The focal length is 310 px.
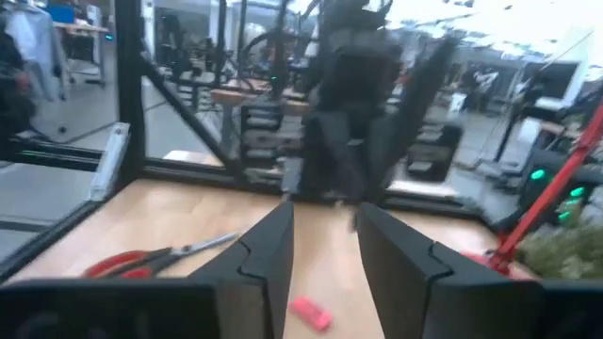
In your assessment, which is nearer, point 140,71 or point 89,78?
point 140,71

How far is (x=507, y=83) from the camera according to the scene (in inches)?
149.75

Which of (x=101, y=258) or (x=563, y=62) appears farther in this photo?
(x=563, y=62)

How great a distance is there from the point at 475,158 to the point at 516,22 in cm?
175.9

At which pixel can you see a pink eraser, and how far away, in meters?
(311, 312), 0.343 meters

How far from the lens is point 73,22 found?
12.746 ft

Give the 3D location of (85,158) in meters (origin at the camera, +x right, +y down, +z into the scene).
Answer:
(-0.417, -0.018, 0.590)

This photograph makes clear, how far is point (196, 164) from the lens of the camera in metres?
0.648

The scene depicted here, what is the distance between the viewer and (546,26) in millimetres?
3533

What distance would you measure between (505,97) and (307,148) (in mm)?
4479

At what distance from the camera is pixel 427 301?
61 mm

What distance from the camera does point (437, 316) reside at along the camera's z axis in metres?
0.058

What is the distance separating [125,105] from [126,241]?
259 mm

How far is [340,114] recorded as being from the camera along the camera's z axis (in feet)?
0.784

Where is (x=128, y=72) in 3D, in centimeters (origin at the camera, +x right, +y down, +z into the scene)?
(-29.6, -16.4, 52.5)

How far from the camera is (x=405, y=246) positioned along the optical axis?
7.2cm

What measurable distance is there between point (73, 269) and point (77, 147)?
1.227 feet

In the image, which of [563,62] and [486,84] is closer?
[563,62]
